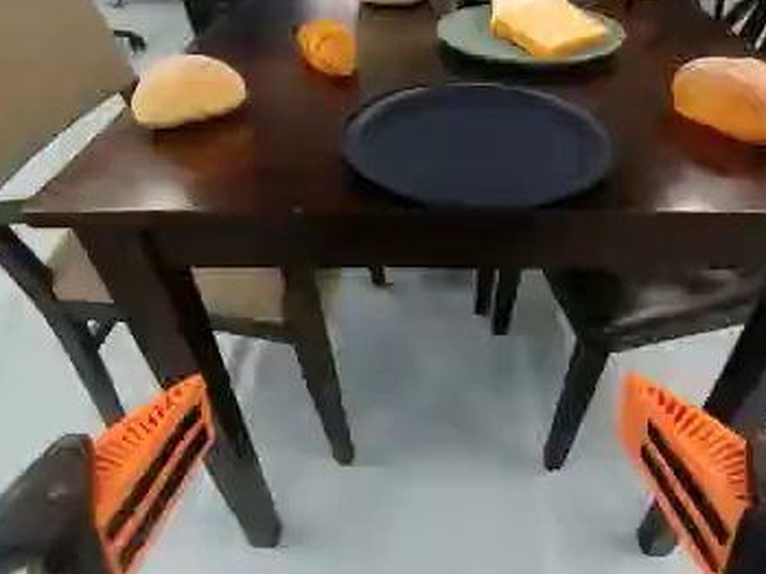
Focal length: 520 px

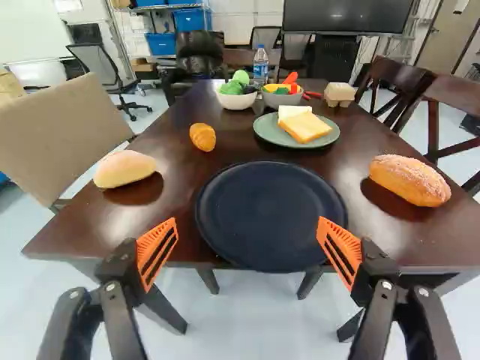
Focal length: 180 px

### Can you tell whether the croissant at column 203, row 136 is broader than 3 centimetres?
yes

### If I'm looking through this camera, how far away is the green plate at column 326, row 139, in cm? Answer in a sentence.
The green plate at column 326, row 139 appears at a camera distance of 49.6 centimetres.

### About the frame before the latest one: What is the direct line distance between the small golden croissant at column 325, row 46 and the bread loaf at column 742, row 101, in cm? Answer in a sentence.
The direct distance between the small golden croissant at column 325, row 46 and the bread loaf at column 742, row 101 works out to 45.4 centimetres.

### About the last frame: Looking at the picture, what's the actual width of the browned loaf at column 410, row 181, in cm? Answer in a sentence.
Measured across, the browned loaf at column 410, row 181 comes to 7.3 centimetres.

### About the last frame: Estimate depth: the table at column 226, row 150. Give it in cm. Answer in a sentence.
The depth at the table at column 226, row 150 is 47.8 centimetres.

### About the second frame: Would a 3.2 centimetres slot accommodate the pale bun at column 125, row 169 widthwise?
no

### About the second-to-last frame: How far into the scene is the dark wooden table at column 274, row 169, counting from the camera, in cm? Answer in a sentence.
The dark wooden table at column 274, row 169 is at a depth of 47.1 centimetres.

